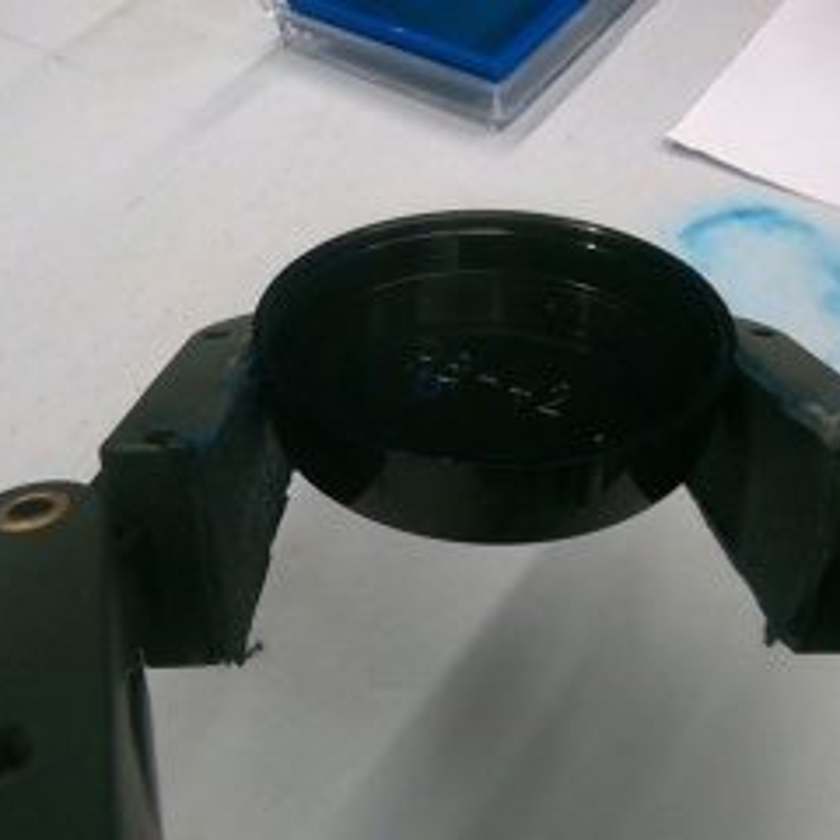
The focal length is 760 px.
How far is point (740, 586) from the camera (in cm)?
13.6
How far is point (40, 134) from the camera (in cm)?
23.6
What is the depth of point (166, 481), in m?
0.067
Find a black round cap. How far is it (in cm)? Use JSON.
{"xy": [495, 376], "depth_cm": 9.4}
